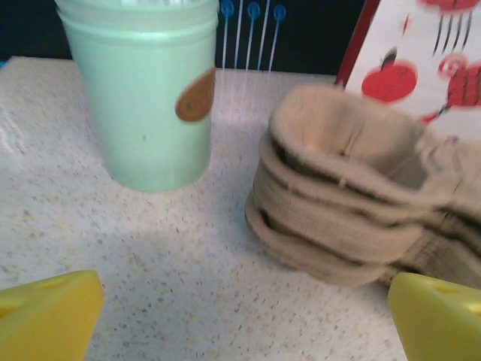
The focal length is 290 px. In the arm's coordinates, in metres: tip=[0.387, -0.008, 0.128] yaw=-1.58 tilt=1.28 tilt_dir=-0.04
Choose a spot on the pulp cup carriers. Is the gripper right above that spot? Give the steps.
Pulp cup carriers: at (353, 210)
Going straight down, the gripper lands: below the picture
Gap right in the picture ≈ 0.058 m
Gap up in the picture ≈ 0.055 m
Picture right, in the arm's axes = (cos(yaw), sin(yaw)) = (cos(-1.58), sin(-1.58)) = (-0.009, -1.000)
Picture up, in the arm's axes = (-sin(yaw), cos(yaw)) = (1.000, -0.009)
Move = gap right · picture right + gap up · picture up = 0.058 · (-0.009, -1.000) + 0.055 · (1.000, -0.009) = (0.054, -0.058) m
Goal = tip + move = (0.387, -0.008) + (0.054, -0.058) = (0.441, -0.066) m
Distance to move = √(0.054² + (-0.058)²) = 0.079 m
Lined up (within 0.02 m)? 0.079 ≥ 0.02, so no
